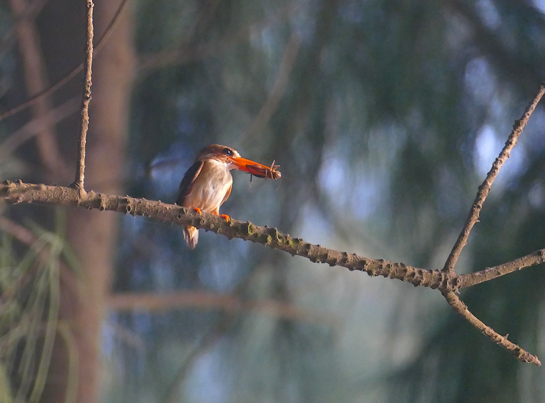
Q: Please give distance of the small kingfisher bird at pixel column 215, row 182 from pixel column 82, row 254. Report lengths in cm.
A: It's about 25.8 cm.
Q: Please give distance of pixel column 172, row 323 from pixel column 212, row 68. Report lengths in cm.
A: It's about 35.1 cm.
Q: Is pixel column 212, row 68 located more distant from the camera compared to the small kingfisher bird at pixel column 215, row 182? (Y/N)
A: Y
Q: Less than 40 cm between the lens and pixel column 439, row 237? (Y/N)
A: N
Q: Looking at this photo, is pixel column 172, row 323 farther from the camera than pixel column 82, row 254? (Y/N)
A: Y
